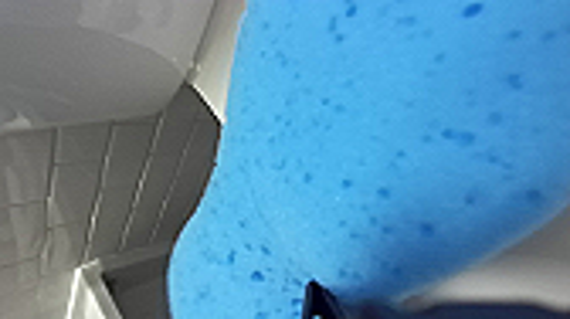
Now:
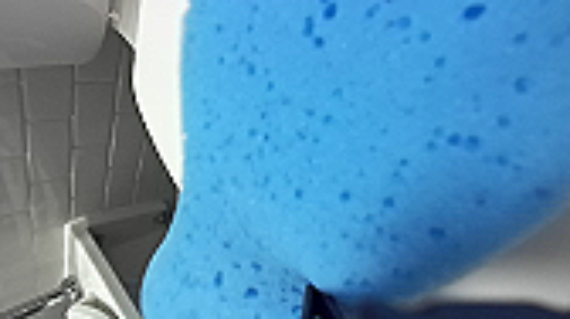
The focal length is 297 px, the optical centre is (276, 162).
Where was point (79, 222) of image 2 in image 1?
[91, 266]
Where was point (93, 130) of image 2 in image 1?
[123, 172]
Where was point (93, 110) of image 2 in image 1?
[127, 151]
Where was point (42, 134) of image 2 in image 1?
[69, 176]
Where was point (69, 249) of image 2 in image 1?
[77, 295]
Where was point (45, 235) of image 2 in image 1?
[53, 282]
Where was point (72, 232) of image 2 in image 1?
[83, 277]
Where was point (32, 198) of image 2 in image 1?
[47, 243]
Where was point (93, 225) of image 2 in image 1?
[106, 270]
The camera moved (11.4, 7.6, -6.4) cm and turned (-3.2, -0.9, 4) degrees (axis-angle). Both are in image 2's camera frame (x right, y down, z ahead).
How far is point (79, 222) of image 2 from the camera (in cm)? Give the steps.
In image 1: (91, 266)
Lens distortion: small
Without the rotation = (91, 266) rotated by (3.2, 0.9, -4) degrees = (108, 259)
Disparity in y = 259 − 222 = 37 px
Pixels from centre = 259 − 162 = 97 px
Depth = (focal length × move down − pixels from centre × move ahead) ÷ disparity = (297 × 7.6 − 97 × (-6.4)) ÷ 37 = (2257.2 − (-620.8)) ÷ 37 = 2878 ÷ 37 = 77.8 cm
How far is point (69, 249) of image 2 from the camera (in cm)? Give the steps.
In image 1: (77, 295)
Lens distortion: small
Without the rotation = (77, 295) rotated by (3.2, 0.9, -4) degrees = (97, 287)
Disparity in y = 287 − 249 = 38 px
Pixels from centre = 287 − 162 = 125 px
Depth = (focal length × move down − pixels from centre × move ahead) ÷ disparity = (297 × 7.6 − 125 × (-6.4)) ÷ 38 = (2257.2 − (-800)) ÷ 38 = 3057.2 ÷ 38 = 80.5 cm
